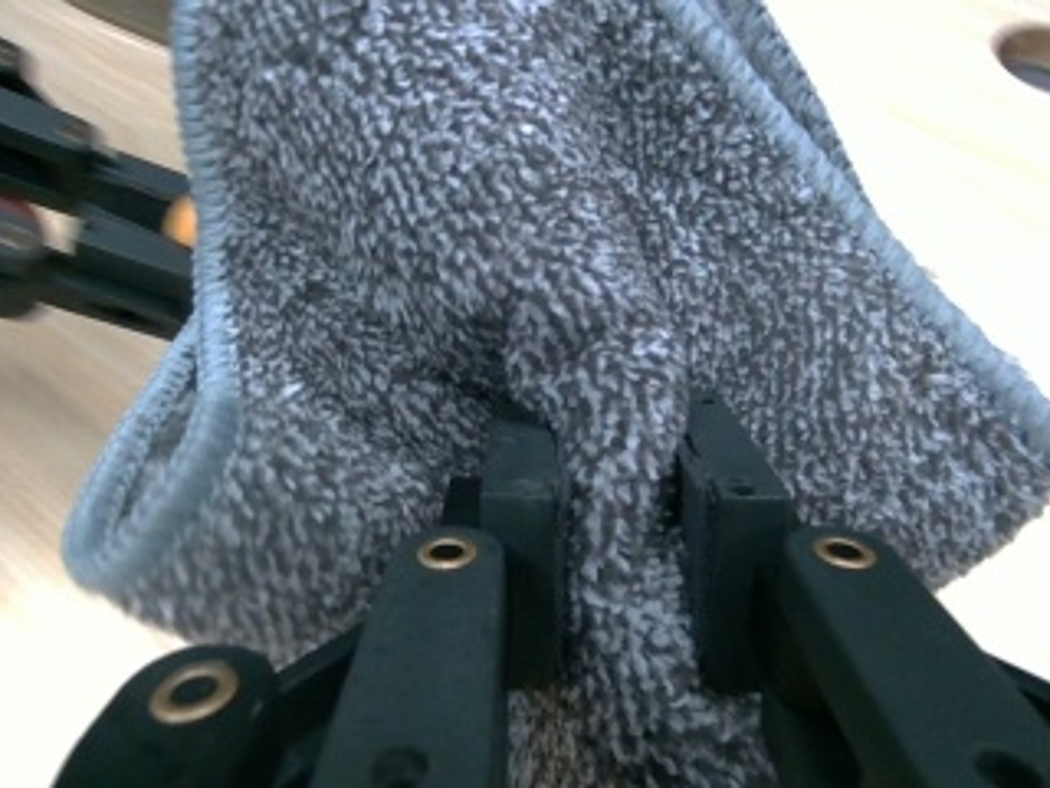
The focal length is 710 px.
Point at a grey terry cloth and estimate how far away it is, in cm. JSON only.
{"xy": [533, 208], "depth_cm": 9.3}
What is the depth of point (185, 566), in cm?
9.5
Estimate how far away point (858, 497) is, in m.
0.106
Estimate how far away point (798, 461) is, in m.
0.108
